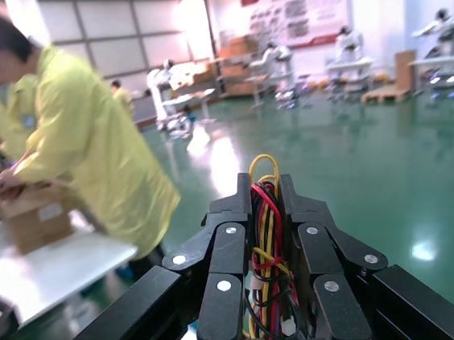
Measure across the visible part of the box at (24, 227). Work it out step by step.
Physical size ≈ 26.3 cm
Opposite edges: (19, 196), (29, 252)
Apparent size = sqrt((29 - 19)^2 + (252 - 196)^2) = 57 px
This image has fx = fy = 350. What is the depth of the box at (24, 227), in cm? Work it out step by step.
Distance = focal length * physical size / apparent size = 350 * 26.3 / 57 = 161.5 cm
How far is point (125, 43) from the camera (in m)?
6.579
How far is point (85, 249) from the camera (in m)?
1.541
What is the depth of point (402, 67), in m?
6.130
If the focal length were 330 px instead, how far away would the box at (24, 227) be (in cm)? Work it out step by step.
Distance = focal length * physical size / apparent size = 330 * 26.3 / 57 = 152.3 cm
